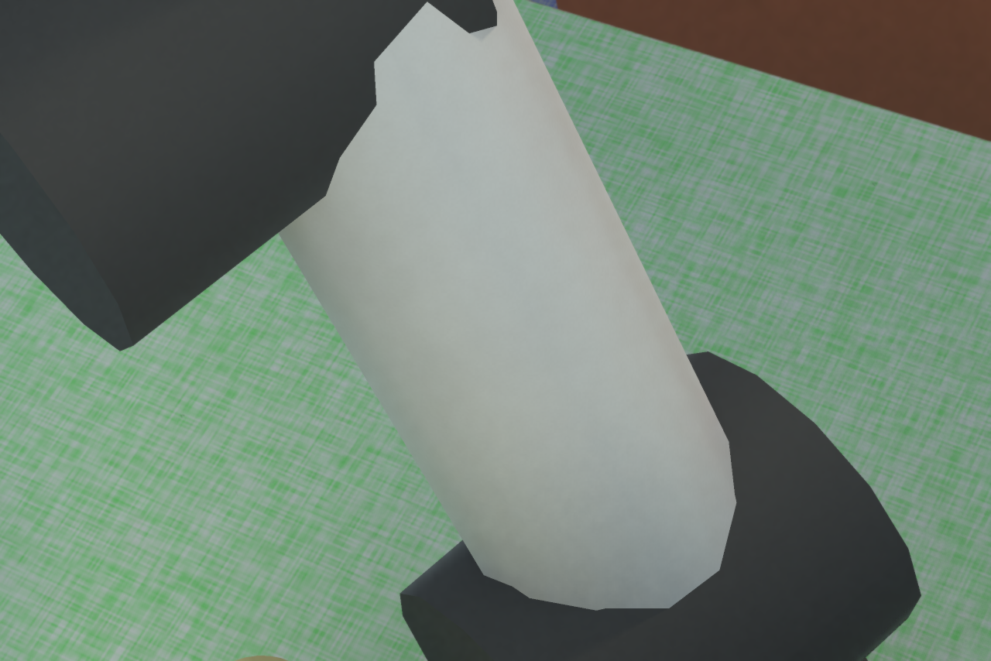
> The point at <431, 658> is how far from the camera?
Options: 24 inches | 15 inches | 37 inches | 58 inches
24 inches
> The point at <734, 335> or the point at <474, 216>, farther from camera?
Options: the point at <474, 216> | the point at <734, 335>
the point at <734, 335>
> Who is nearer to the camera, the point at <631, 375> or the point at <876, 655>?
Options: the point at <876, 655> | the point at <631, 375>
the point at <631, 375>
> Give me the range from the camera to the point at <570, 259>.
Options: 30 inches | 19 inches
19 inches
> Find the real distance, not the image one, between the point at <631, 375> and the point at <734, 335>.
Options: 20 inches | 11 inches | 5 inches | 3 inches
11 inches
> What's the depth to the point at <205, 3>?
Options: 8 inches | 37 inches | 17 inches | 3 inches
17 inches
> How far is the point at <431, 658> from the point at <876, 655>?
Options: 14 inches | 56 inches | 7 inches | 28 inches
7 inches
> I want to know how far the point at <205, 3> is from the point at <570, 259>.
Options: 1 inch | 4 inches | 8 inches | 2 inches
4 inches
